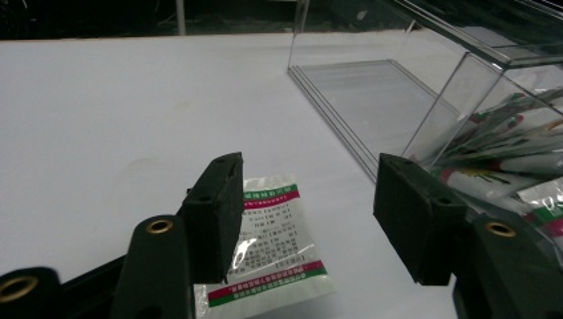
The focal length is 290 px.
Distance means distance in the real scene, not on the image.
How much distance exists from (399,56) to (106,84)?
0.315 meters

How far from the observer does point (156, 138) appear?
0.209 metres

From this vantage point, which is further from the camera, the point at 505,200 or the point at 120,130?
the point at 120,130

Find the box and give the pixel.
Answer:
(425, 100)

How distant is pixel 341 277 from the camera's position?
161 mm

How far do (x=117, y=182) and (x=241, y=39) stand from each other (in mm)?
233

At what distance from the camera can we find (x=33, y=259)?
0.141 m

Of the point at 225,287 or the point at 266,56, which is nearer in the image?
the point at 225,287

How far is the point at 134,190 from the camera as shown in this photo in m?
0.177

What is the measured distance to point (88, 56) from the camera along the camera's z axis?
0.881 feet

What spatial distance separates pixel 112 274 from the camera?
6.3 centimetres

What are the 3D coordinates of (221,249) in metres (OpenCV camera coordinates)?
(-0.015, 0.023, 0.074)

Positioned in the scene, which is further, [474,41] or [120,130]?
[120,130]

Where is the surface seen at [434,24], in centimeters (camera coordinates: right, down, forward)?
(7.8, -6.9, 14.5)

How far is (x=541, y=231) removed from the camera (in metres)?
0.130

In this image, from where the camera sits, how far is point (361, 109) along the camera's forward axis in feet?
0.871

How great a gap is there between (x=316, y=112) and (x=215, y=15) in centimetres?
191.8

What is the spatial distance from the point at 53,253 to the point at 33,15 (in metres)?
1.523
